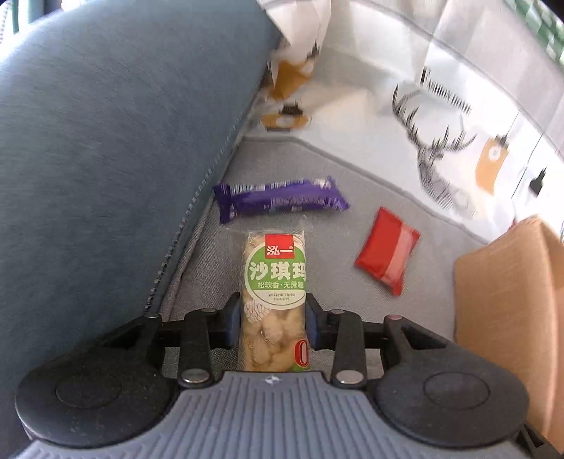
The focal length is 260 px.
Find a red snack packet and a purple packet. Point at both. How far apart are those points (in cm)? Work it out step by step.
Red snack packet: at (388, 246), depth ≈ 24.1 cm
Purple packet: at (320, 193), depth ≈ 22.9 cm
Difference in the image plane ≈ 8.6 cm
Depth difference = 24.1 - 22.9 = 1.2 cm
Distance = sqrt(difference in the image plane^2 + depth difference^2) = sqrt(8.6^2 + 1.2^2) = 8.7 cm
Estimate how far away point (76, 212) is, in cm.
7.2
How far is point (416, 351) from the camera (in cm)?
6.7
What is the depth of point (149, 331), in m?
0.079
